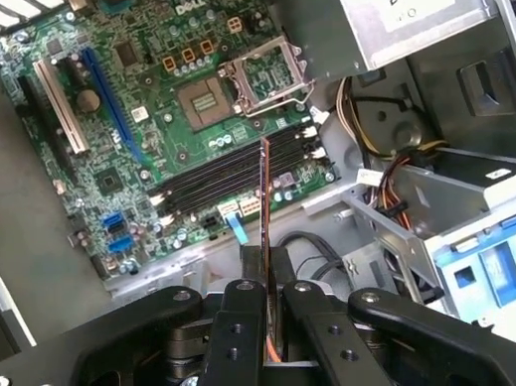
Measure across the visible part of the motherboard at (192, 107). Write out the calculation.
Actual span: about 24.9 cm
Endpoints: (47, 171), (300, 60)
Apparent span = sqrt((300 - 47)^2 + (171 - 60)^2) = 276 px
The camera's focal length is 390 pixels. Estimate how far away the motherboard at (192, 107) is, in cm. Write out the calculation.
Distance = focal length * actual span / apparent span = 390 * 24.9 / 276 = 35.2 cm
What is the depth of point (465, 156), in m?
0.296
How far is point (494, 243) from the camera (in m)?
0.224
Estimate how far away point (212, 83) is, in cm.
35.6
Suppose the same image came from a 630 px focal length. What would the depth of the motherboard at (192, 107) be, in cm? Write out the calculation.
Distance = focal length * actual span / apparent span = 630 * 24.9 / 276 = 56.8 cm
